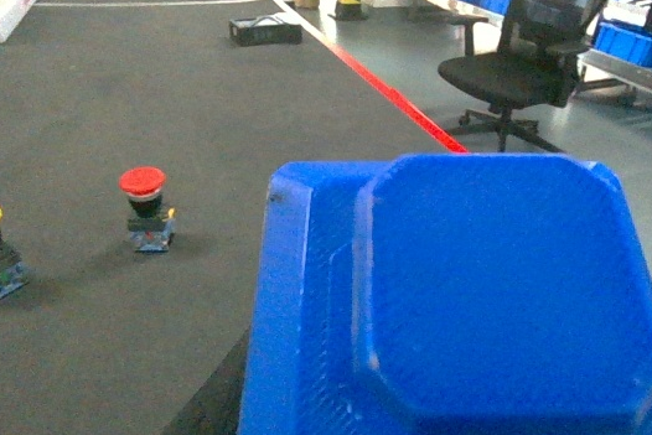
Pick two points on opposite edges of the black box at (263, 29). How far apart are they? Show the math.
Real size ≈ 15.4 cm
Edge pixels: (229, 31), (301, 27)
Size in the image = √((301 - 229)² + (31 - 27)²) = 72 px
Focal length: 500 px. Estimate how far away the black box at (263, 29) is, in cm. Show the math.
Depth = focal length × real size / size in the image = 500 × 15.4 / 72 = 106.9 cm
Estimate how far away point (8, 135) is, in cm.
67.4
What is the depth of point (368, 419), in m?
0.062
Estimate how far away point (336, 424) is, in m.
0.062
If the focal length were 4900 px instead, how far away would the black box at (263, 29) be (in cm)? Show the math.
Depth = focal length × real size / size in the image = 4900 × 15.4 / 72 = 1048.1 cm
